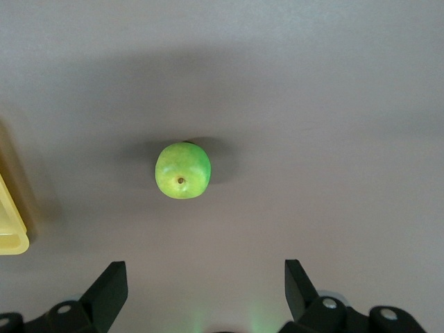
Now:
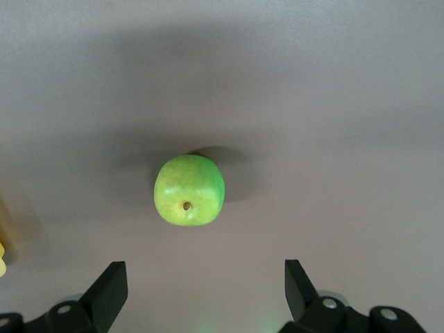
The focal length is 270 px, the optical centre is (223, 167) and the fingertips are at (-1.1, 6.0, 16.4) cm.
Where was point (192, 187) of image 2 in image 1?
[185, 164]
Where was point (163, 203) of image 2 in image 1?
[162, 178]
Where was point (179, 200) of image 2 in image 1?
[175, 175]
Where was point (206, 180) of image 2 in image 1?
[196, 160]
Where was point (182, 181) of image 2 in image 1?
[177, 160]
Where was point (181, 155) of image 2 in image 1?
[177, 143]
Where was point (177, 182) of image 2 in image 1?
[173, 161]
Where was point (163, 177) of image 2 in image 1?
[163, 157]
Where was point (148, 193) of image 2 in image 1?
[149, 177]
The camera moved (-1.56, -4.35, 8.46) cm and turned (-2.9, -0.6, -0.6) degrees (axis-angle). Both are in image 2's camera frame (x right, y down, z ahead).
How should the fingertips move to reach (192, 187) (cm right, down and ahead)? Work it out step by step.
Match in image 1: (185, 164)
Lens distortion: small
Without the rotation = (185, 164) rotated by (2.9, 0.6, 0.6) degrees = (188, 150)
Parallax in y = 150 - 187 = -37 px
Pixels from centre = 150 - 167 = -17 px
Depth = (focal length · move down - pixels from centre · move ahead) / parallax = (270 · (-4.35) - (-17) · 8.46) / (-37) = (-1174.5 - (-143.82)) / (-37) = -1030.68 / (-37) = 27.9 cm
Right of the camera = (x - centre x) · depth / focal length = (192 - 223) · 27.9 / 270 = -3.2 cm
Down from the camera = (y - centre y) · depth / focal length = (187 - 167) · 27.9 / 270 = 2.1 cm
Offset = (right, down, depth) - fingertips = (-3.2, 2.1, 27.9) - (-1.1, 6.0, 16.4) = (-2.1, -3.9, 11.5) cm
Between the fingers? no
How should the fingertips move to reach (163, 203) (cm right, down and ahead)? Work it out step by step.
Match in image 1: (162, 178)
Lens distortion: small
Without the rotation = (162, 178) rotated by (2.9, 0.6, 0.6) degrees = (165, 164)
Parallax in y = 164 - 203 = -39 px
Pixels from centre = 164 - 167 = -3 px
Depth = (focal length · move down - pixels from centre · move ahead) / parallax = (270 · (-4.35) - (-3) · 8.46) / (-39) = (-1174.5 - (-25.38)) / (-39) = -1149.12 / (-39) = 29.5 cm
Right of the camera = (x - centre x) · depth / focal length = (163 - 223) · 29.5 / 270 = -6.6 cm
Down from the camera = (y - centre y) · depth / focal length = (203 - 167) · 29.5 / 270 = 3.9 cm
Offset = (right, down, depth) - fingertips = (-6.6, 3.9, 29.5) - (-1.1, 6.0, 16.4) = (-5.5, -2.1, 13.1) cm
Between the fingers? no
